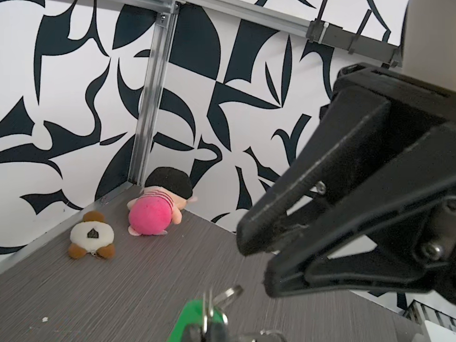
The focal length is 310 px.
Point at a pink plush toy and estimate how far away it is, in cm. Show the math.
Location: (166, 196)
Endpoints: (136, 235), (184, 172)
Apparent span = √((184 - 136)² + (235 - 172)²) = 79 px
Real span ≈ 17.1 cm
Distance = focal length × real span / apparent span = 310 × 17.1 / 79 = 67.1 cm
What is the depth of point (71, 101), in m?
0.565
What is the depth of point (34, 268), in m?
0.514
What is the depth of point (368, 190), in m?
0.105
